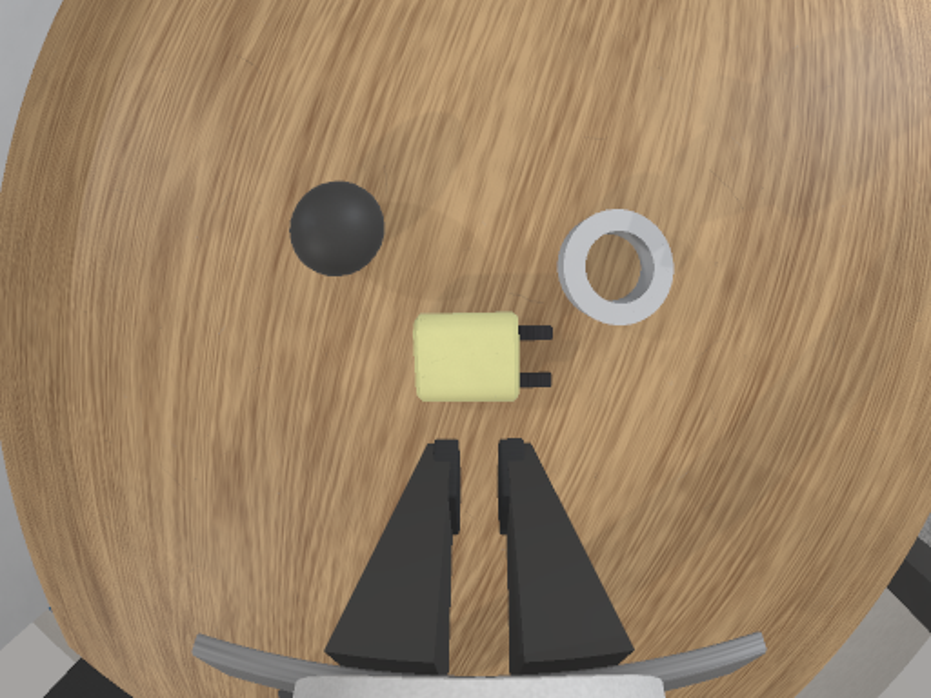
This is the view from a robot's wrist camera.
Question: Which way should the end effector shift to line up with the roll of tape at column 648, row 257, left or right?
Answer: right

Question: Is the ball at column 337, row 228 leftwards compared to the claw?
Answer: yes

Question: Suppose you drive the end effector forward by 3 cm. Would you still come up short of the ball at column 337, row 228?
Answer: yes

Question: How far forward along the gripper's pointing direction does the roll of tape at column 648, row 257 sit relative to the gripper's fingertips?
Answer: 8.6 cm

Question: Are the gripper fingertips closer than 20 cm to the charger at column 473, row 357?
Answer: yes

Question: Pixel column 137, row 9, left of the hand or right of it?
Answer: left

